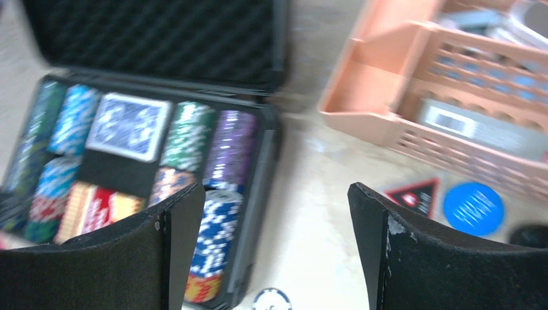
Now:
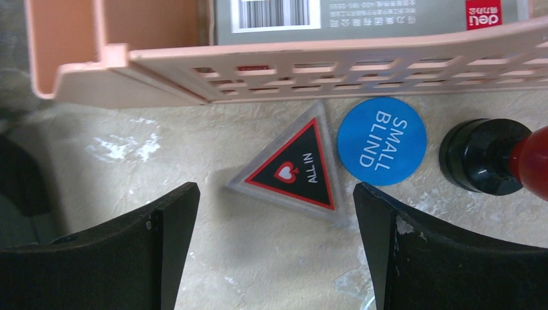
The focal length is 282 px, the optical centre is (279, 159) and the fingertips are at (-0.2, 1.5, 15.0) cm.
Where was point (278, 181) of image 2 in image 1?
[403, 201]
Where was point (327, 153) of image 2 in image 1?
[437, 200]
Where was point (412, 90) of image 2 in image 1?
[505, 189]
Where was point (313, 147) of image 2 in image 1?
[429, 192]
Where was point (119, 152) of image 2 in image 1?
[320, 149]
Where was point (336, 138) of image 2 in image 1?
[446, 195]
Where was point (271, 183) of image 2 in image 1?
[398, 200]
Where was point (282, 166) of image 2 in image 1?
[408, 194]
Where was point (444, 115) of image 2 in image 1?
[519, 211]
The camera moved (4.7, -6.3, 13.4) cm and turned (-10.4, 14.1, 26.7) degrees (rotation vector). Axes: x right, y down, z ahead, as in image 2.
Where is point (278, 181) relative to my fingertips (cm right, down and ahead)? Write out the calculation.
Match in image 1: (403, 201)
Lens distortion: small
Corrected for the turn = (403, 201) rotated by (10.4, -14.1, -26.7) degrees = (323, 109)
Parallax in y = 109 − 181 = -72 px
Pixels from centre = 109 − 159 = -50 px
Depth = (focal length × move down − pixels from centre × move ahead) ÷ parallax = (282 × (-6.3) − (-50) × 13.4) ÷ (-72) = (-1776.6 − (-670)) ÷ (-72) = -1106.6 ÷ (-72) = 15.4 cm
Right of the camera = (x − centre x) × depth ÷ focal length = (278 − 279) × 15.4 ÷ 282 = -0.1 cm
Down from the camera = (y − centre y) × depth ÷ focal length = (181 − 159) × 15.4 ÷ 282 = 1.2 cm
Offset = (right, down, depth) − fingertips = (-0.1, 1.2, 15.4) − (-0.2, 1.5, 15.0) = (0.1, -0.3, 0.4) cm
Would closing now pinch that exact spot? maybe
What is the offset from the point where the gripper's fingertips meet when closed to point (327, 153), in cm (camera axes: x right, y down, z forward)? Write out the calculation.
Match in image 1: (437, 200)
Lens distortion: small
Corrected for the turn = (437, 200) rotated by (10.4, -14.1, -26.7) degrees = (349, 95)
Parallax in y = 95 − 153 = -58 px
Pixels from centre = 95 − 159 = -64 px
Depth = (focal length × move down − pixels from centre × move ahead) ÷ parallax = (282 × (-6.3) − (-64) × 13.4) ÷ (-58) = (-1776.6 − (-857.6)) ÷ (-58) = -919 ÷ (-58) = 15.8 cm
Right of the camera = (x − centre x) × depth ÷ focal length = (327 − 279) × 15.8 ÷ 282 = 2.7 cm
Down from the camera = (y − centre y) × depth ÷ focal length = (153 − 159) × 15.8 ÷ 282 = -0.3 cm
Offset = (right, down, depth) − fingertips = (2.7, -0.3, 15.8) − (-0.2, 1.5, 15.0) = (2.9, -1.8, 0.8) cm
Would closing now pinch that exact spot? no
